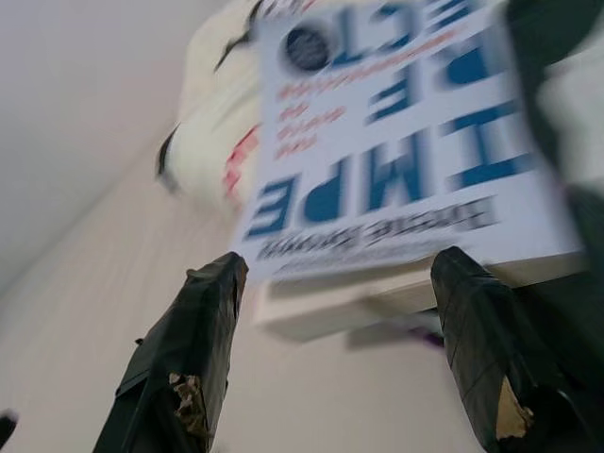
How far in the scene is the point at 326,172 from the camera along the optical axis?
0.203 m

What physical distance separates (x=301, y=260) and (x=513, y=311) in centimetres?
10.7

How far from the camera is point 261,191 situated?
0.735ft

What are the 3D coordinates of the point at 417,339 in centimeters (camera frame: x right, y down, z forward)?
(6.4, 6.5, 21.0)

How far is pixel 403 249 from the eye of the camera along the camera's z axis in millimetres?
146

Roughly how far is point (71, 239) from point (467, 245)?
0.961m

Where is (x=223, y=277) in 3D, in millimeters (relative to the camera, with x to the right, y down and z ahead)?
(-18, 13, 89)

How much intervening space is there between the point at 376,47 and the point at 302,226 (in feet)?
0.436

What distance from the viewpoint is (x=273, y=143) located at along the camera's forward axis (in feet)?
0.802

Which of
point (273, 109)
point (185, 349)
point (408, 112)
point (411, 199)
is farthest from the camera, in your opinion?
point (273, 109)

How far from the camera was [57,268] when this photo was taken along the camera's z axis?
83.2cm

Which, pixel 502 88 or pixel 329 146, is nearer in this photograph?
pixel 502 88

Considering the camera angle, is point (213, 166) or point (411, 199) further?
point (213, 166)

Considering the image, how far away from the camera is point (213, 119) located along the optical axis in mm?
342

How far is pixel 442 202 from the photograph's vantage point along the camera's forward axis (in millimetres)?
150

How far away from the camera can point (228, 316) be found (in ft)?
0.293

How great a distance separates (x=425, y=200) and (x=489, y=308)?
86 mm
